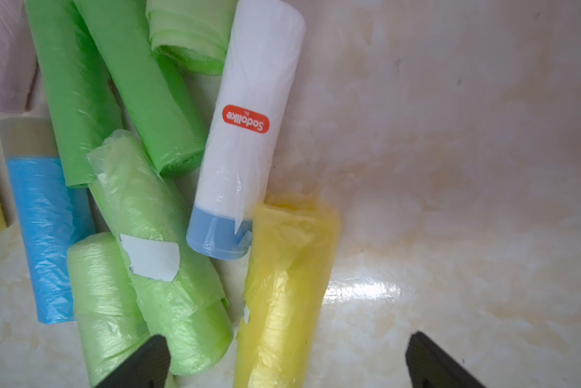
is the red label right of your jaws? -> No.
From the pink roll at <4, 59>, in which camera directions and by how much does the red label at <241, 117> lie? Left/right, up/down, forward/back please. -> 7.3 inches to the right; 2.1 inches down; 1.6 inches back.
